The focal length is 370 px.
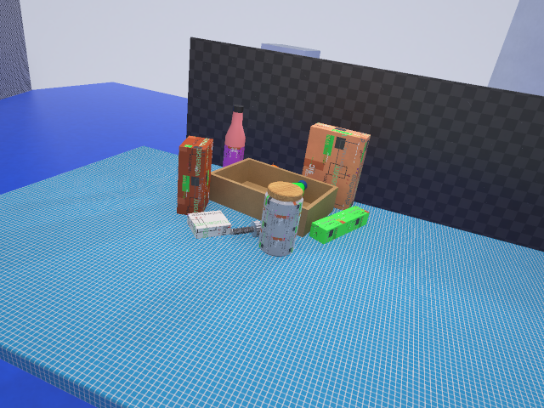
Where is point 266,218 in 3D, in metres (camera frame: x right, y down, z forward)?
(-0.012, 0.031, 0.773)

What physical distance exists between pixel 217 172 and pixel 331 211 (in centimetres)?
33.9

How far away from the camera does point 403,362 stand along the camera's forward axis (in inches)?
22.84

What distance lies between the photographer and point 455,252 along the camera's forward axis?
93.0cm

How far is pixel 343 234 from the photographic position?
931mm

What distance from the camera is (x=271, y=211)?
0.757 meters

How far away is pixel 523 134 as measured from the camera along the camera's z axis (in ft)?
3.895

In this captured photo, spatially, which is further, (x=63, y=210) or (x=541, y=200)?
(x=541, y=200)

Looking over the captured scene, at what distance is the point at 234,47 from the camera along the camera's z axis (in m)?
1.407

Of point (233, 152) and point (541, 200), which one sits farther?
point (541, 200)

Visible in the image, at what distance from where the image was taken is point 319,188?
3.423 feet

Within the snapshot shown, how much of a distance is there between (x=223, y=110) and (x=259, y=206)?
0.726 meters

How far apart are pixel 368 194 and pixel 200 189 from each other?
77.6 cm

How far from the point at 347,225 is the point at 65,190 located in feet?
2.368

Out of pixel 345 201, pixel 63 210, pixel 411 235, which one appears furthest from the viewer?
pixel 345 201

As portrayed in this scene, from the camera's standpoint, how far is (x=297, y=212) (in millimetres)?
764

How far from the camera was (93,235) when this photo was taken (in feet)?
2.551

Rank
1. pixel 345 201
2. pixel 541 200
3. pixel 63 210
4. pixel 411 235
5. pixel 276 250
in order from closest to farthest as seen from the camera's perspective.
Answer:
1. pixel 276 250
2. pixel 63 210
3. pixel 411 235
4. pixel 345 201
5. pixel 541 200

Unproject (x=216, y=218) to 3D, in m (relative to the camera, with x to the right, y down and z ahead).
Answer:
(-0.130, 0.035, 0.862)

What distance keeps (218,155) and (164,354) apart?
1.153m

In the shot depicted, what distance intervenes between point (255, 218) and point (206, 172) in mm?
168

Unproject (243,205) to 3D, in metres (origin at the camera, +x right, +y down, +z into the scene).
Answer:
(-0.074, 0.003, 0.955)

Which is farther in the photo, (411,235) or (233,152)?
(233,152)
